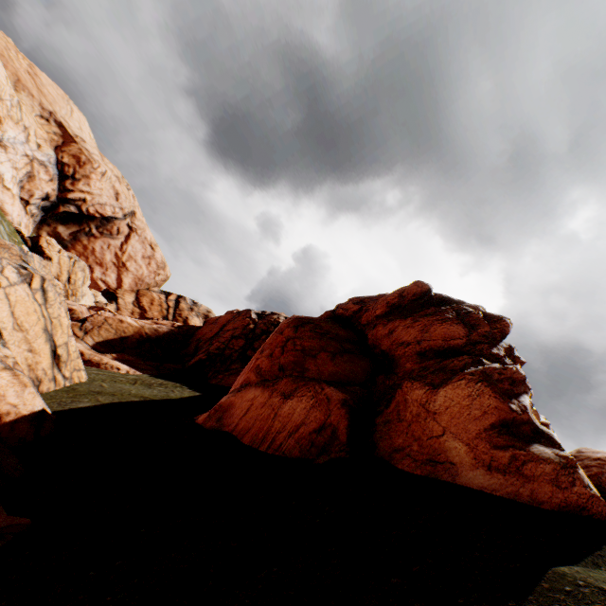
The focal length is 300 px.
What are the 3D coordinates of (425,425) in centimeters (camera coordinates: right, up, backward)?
(314, -314, -777)

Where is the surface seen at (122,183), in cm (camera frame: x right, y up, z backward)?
(-3300, 2192, -5544)

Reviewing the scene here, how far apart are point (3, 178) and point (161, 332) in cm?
2760

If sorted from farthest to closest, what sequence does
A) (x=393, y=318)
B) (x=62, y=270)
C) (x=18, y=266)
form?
(x=62, y=270)
(x=18, y=266)
(x=393, y=318)

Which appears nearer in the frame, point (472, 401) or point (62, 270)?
point (472, 401)

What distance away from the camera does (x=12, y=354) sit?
12539 mm

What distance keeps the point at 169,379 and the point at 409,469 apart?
2034 cm

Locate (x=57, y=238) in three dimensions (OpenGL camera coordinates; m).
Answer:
(-38.27, 10.10, -47.19)

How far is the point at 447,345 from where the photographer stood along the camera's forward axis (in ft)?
32.4

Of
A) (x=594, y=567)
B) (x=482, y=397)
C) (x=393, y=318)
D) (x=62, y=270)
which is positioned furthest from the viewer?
(x=62, y=270)

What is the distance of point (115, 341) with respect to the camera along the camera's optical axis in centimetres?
2809

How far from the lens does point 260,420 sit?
10.7 meters

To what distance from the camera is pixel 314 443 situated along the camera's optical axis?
9.66 metres

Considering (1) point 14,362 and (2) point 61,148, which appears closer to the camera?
(1) point 14,362

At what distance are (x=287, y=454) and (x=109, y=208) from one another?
5529 centimetres

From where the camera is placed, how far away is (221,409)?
11961 millimetres

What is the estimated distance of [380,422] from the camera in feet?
30.9

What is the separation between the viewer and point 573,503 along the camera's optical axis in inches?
206

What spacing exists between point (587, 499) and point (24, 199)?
57699 millimetres

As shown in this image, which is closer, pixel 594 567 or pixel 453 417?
pixel 594 567

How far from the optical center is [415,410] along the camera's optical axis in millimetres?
8148

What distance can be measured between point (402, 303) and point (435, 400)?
5219 millimetres

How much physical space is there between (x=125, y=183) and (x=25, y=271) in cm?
5043
